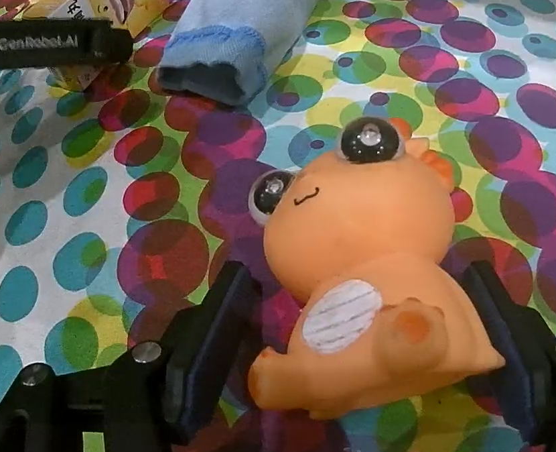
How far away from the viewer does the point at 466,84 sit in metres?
0.161

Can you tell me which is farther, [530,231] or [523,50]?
[523,50]

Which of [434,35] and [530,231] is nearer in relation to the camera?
[530,231]

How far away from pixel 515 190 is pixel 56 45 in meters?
0.192

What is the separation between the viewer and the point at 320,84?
0.174m

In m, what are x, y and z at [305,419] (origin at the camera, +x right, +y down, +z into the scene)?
(0.006, 0.055, 0.109)

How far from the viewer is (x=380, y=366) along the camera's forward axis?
7.1 cm

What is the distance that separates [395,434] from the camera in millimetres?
101

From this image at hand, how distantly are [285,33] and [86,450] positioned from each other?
0.179 meters

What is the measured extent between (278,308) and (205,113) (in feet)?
0.310

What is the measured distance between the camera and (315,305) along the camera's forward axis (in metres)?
0.086

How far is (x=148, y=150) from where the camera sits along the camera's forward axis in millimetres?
170

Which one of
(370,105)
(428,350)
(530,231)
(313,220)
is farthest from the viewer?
(370,105)

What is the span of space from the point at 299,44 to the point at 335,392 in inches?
6.60

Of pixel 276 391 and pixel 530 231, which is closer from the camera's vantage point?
pixel 276 391

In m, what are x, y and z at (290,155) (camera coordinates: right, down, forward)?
(0.005, -0.027, 0.156)

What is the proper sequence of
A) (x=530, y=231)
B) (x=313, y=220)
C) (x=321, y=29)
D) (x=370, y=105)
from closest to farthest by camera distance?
(x=313, y=220)
(x=530, y=231)
(x=370, y=105)
(x=321, y=29)

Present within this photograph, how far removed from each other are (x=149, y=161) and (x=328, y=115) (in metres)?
0.077

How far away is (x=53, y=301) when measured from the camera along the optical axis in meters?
0.140

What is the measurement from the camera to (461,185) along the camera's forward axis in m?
0.137

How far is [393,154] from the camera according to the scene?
0.094 meters

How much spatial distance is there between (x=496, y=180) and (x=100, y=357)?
15.4cm

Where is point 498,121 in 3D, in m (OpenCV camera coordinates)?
(0.090, -0.041, 0.148)
